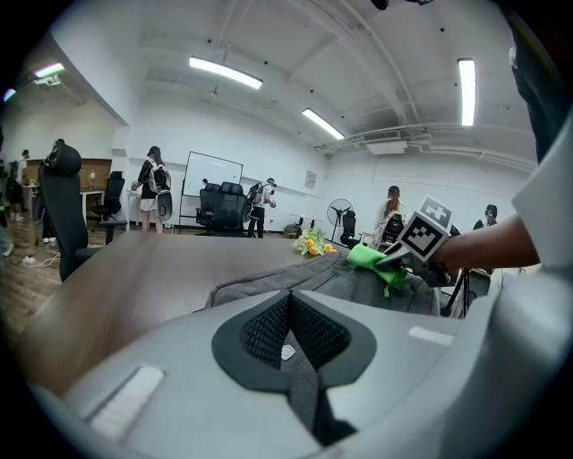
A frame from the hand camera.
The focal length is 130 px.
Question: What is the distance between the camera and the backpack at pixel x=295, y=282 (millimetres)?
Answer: roughly 274 millimetres

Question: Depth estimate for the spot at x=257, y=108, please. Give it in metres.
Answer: roughly 2.582 metres

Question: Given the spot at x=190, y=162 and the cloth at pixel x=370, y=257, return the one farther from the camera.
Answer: the spot at x=190, y=162

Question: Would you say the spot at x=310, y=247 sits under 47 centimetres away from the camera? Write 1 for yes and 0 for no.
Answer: 0

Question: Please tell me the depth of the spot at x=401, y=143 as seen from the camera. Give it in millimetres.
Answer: roughly 2088 millimetres

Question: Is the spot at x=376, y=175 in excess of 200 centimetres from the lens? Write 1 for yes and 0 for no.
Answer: 1

